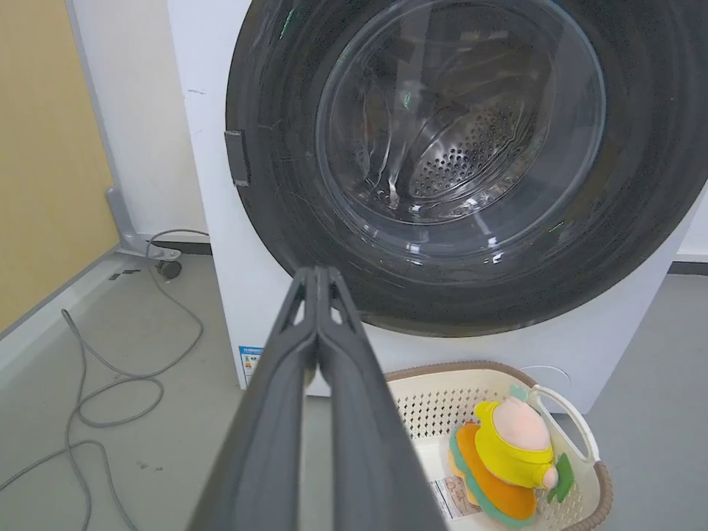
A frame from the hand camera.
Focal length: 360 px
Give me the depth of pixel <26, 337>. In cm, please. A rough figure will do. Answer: Approx. 79 centimeters.
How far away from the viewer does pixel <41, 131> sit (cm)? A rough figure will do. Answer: Approx. 76 centimeters.
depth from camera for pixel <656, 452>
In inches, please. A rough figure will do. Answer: Approx. 25 inches.
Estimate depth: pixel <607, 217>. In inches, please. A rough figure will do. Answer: Approx. 17 inches.
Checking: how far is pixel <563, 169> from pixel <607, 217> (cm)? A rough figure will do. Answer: Approx. 7 centimeters.
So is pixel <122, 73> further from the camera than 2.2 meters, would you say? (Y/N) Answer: N.
